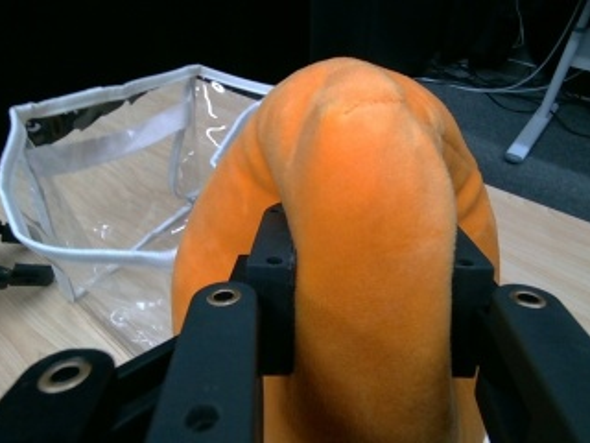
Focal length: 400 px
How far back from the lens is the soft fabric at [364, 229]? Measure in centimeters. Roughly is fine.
7 centimeters
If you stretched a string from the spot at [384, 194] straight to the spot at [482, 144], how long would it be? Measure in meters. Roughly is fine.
1.67 meters
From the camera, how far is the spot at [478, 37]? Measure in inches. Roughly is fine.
72 inches
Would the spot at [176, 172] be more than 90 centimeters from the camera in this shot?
No
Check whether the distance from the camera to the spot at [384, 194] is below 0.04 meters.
No
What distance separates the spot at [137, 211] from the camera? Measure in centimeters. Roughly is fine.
52 centimeters
